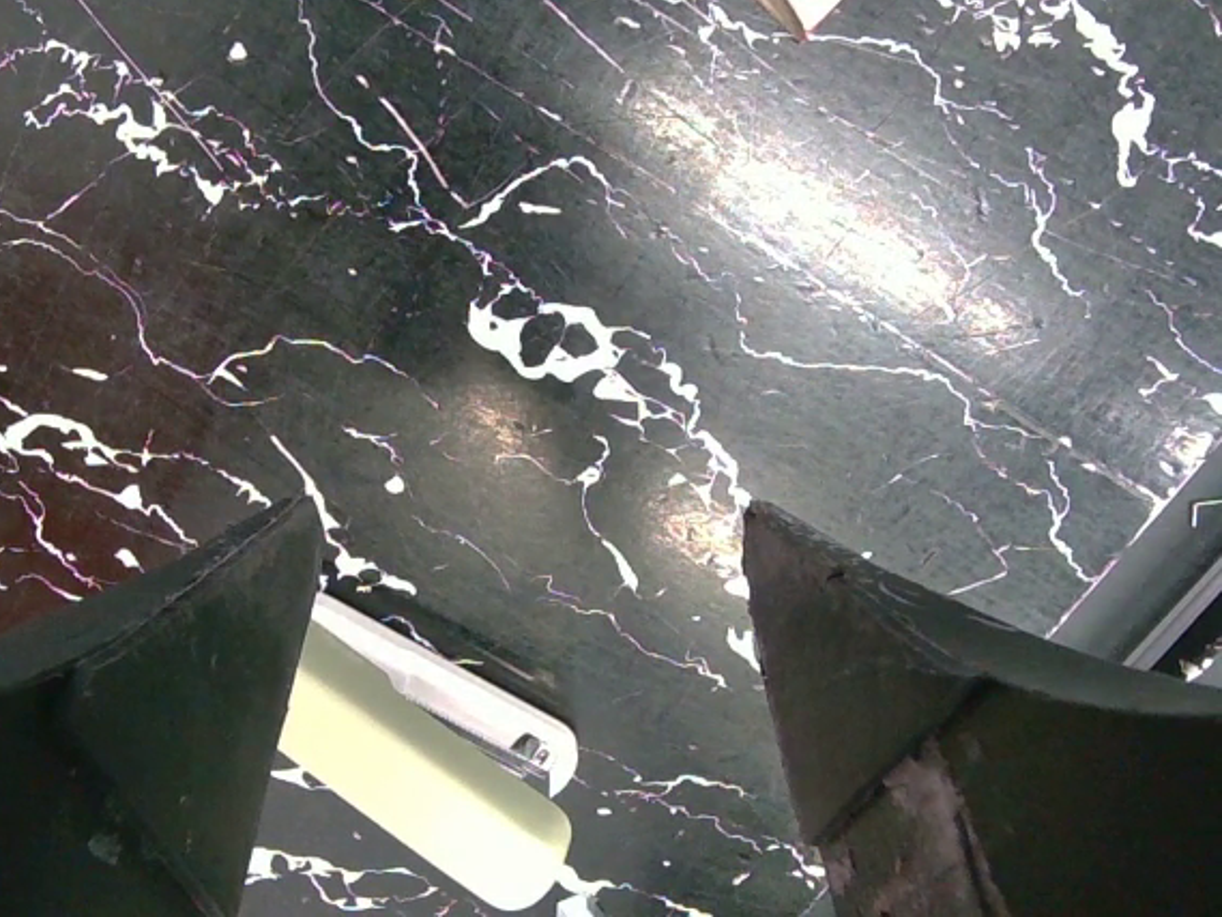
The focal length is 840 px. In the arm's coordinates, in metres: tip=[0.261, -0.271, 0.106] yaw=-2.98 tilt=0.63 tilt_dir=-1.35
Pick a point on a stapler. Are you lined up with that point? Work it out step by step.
Stapler: pixel (428, 767)
Going straight down, the gripper lands at: (546, 397)
Offset right in the picture ~ -0.029 m
Offset up in the picture ~ -0.092 m
Picture right, in the arm's axes = (cos(yaw), sin(yaw)) = (cos(-2.98), sin(-2.98)) = (-0.987, -0.161)
Picture up, in the arm's axes = (-sin(yaw), cos(yaw)) = (0.161, -0.987)
Move = offset right * picture right + offset up * picture up = -0.029 * (-0.987, -0.161) + (-0.092) * (0.161, -0.987) = (0.014, 0.095) m
Goal = tip + move = (0.261, -0.271) + (0.014, 0.095) = (0.275, -0.176) m
Distance to move = sqrt(0.014**2 + 0.095**2) = 0.096 m
Lined up (within 0.02 m)? 0.096 >= 0.02, so no
